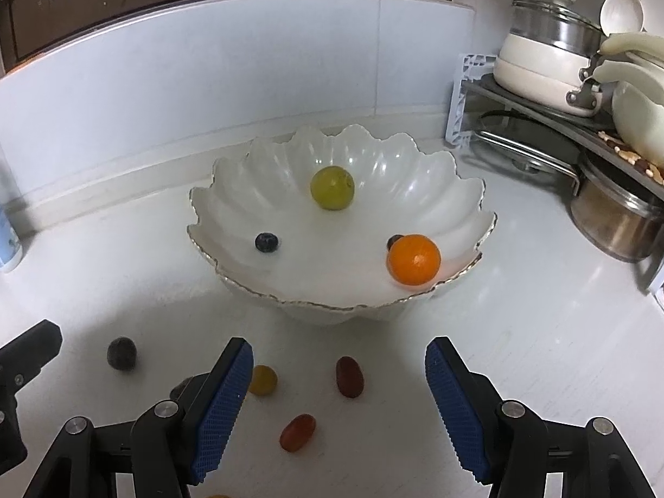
Q1. Estimate the true distance between the white scalloped bowl at (326, 274) and the steel pot at (549, 46). Tell me briefly.
A1. It comes to 39.7 centimeters.

Q2. Width across the green round fruit, please. Tell me briefly.
A2. I'd put it at 4.7 centimeters.

Q3. How wide is the orange from the gripper's point of view? Tell me briefly.
A3. My estimate is 4.6 centimeters.

